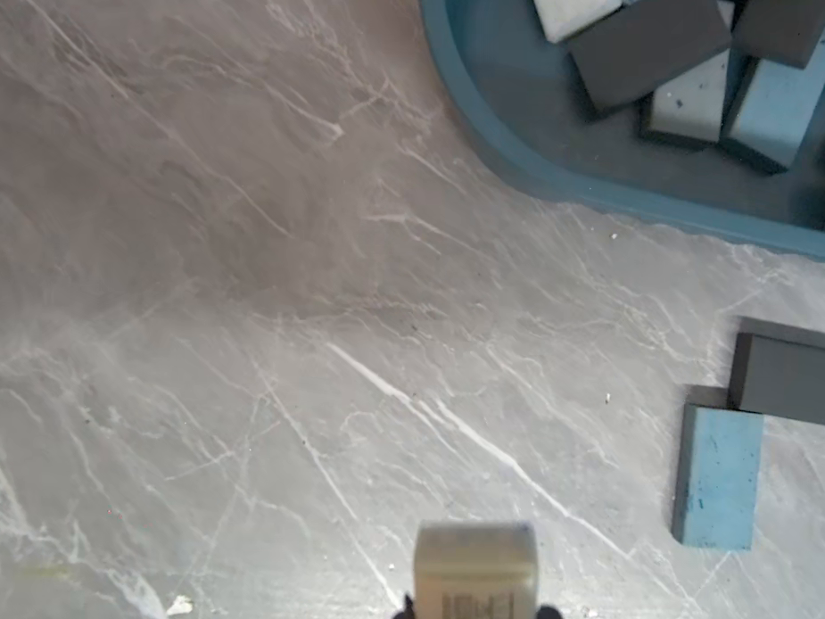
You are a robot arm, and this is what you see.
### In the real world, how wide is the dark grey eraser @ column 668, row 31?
2.5 cm.

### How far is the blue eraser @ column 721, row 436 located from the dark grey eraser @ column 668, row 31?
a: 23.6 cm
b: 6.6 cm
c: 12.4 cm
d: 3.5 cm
c: 12.4 cm

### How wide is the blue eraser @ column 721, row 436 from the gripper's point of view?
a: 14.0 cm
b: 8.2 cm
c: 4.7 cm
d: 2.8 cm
d: 2.8 cm

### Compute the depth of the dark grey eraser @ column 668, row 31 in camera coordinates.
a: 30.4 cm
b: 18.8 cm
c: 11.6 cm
b: 18.8 cm

